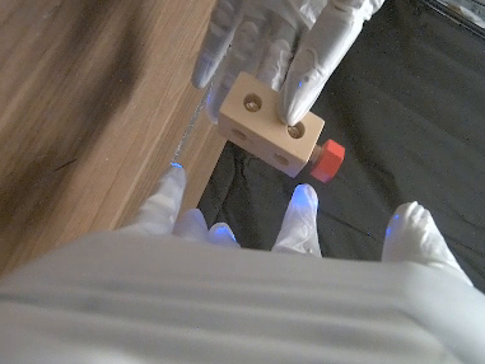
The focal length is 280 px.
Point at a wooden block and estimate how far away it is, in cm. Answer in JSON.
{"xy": [279, 143], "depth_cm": 17.2}
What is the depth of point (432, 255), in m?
0.10
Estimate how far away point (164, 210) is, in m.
0.13
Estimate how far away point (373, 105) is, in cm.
82.1
